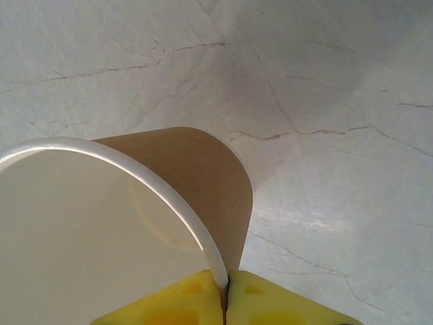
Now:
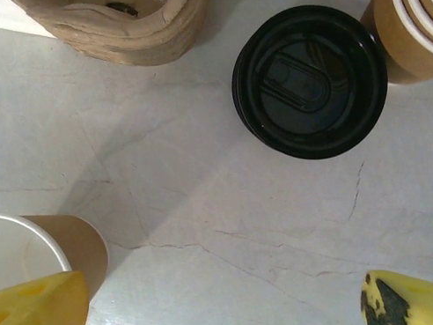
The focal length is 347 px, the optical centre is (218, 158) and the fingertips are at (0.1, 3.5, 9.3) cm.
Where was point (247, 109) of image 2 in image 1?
out of view
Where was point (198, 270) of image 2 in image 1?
[371, 165]
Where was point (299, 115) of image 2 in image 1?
out of view
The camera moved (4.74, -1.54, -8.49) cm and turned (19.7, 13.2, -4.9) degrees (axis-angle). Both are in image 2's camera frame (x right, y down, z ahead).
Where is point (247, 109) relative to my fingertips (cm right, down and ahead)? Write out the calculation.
Same point in image 1: out of view, so can't triangulate
Estimated depth ≈ 21.2 cm
Right of the camera = (x - centre x) · depth / focal length = (247 - 218) · 21.2 / 347 = 1.8 cm
Down from the camera = (y - centre y) · depth / focal length = (109 - 158) · 21.2 / 347 = -3.0 cm
From the fingertips = (right, down, depth) - fingertips = (1.8, -3.0, 21.2) - (0.1, 3.5, 9.3) = (1.7, -6.5, 11.9) cm
Between the fingers? no
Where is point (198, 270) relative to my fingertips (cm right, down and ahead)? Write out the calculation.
Same point in image 1: (371, 165)
Lens distortion: small
With the camera's turn undone = (371, 165) rotated by (-19.7, -13.2, 4.9) degrees = (283, 296)
Shift in x = 283 - 198 = 85 px
Pixels from centre = 283 - 218 = 65 px
Depth = (focal length · move right - pixels from centre · move ahead) / shift = (347 · 4.74 - 65 · (-8.49)) / 85 = (1644.78 - (-551.85)) / 85 = 2196.63 / 85 = 25.8 cm
Right of the camera = (x - centre x) · depth / focal length = (198 - 218) · 25.8 / 347 = -1.5 cm
Down from the camera = (y - centre y) · depth / focal length = (270 - 158) · 25.8 / 347 = 8.3 cm
From the fingertips = (right, down, depth) - fingertips = (-1.5, 8.3, 25.8) - (0.1, 3.5, 9.3) = (-1.6, 4.8, 16.5) cm
Between the fingers? no
